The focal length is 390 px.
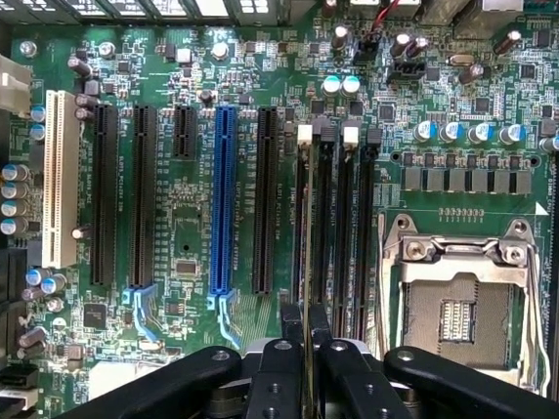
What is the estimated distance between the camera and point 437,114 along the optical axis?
187 mm

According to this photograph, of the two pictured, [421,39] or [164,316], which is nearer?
[421,39]

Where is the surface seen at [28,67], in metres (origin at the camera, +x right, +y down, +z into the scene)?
(-0.129, -0.073, 0.194)

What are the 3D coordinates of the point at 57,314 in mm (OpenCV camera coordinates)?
(-117, 55, 198)

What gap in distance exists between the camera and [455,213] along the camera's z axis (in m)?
0.187

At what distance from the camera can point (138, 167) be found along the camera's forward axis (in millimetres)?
184

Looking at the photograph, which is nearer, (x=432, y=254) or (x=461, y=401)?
(x=461, y=401)

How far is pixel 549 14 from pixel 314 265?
0.165 m

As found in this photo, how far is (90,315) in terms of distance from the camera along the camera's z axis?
196mm

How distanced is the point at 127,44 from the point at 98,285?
123 mm

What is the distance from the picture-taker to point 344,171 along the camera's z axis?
0.611 ft

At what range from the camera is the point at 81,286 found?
0.645ft

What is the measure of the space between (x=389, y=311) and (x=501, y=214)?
7.2 centimetres

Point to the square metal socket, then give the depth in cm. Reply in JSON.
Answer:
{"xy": [453, 306], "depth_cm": 18.7}

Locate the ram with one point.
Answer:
(307, 261)

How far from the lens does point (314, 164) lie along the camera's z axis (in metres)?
0.187

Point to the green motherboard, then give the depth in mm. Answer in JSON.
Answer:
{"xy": [180, 213], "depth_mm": 194}

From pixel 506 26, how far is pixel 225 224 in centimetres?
16.5

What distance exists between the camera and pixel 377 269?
0.188 metres
